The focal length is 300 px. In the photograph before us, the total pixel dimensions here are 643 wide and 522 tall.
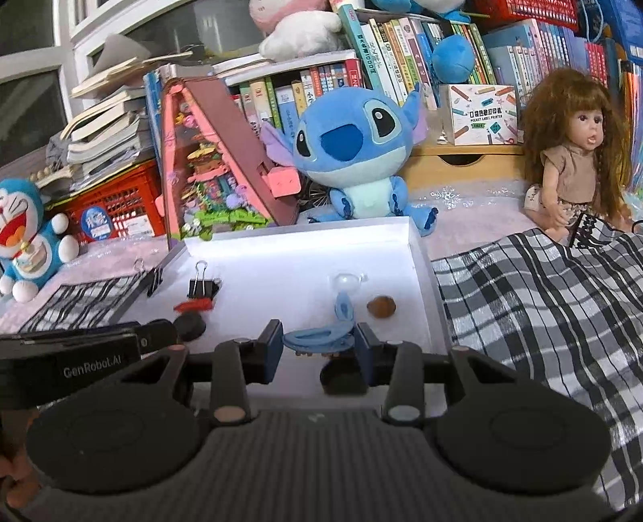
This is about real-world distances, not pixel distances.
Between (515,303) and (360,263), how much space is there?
0.531 ft

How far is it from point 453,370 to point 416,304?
0.585 feet

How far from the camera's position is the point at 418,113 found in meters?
0.339

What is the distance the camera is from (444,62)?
34.4cm

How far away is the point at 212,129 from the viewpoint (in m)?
0.308

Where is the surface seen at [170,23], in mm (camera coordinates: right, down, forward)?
(-386, -608, 530)

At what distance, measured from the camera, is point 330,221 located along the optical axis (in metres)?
0.368

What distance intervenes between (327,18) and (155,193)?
1.366 ft

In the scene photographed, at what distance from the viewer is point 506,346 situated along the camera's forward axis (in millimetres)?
178

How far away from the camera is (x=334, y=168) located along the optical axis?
1.067ft

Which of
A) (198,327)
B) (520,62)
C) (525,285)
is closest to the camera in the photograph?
(525,285)

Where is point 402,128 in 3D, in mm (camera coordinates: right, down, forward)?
(95, -144, 308)

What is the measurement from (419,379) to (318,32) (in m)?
0.496

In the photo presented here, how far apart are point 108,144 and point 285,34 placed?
0.351m

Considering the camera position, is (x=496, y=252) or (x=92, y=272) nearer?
(x=496, y=252)

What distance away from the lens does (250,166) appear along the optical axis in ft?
1.170

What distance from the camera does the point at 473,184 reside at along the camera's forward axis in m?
0.403

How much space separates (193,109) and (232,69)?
0.162m

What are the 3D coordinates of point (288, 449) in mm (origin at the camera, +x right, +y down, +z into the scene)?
(-5, 35, 46)

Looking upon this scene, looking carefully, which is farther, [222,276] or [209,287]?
[222,276]

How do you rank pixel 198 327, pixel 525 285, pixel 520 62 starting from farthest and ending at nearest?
1. pixel 520 62
2. pixel 198 327
3. pixel 525 285

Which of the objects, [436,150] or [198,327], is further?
[436,150]

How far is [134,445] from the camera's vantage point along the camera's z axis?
1.57 inches
